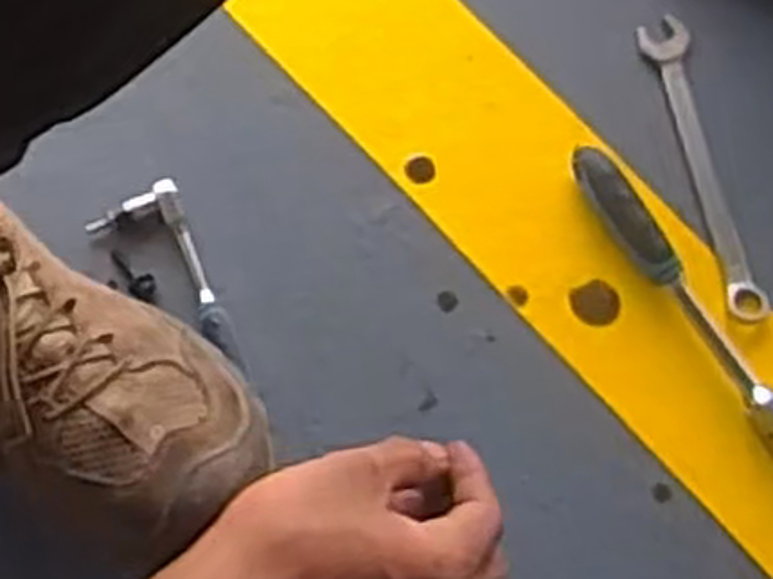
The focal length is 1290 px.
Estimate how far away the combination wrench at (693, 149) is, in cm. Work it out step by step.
Edge pixels: (662, 16), (765, 318)
Actual size across the view ≈ 17.0 cm
Size in pixels = sqrt((765 - 662)^2 + (318 - 16)^2) = 319 px
Depth = focal length * actual size / size in pixels = 1290 * 17.0 / 319 = 68.7 cm
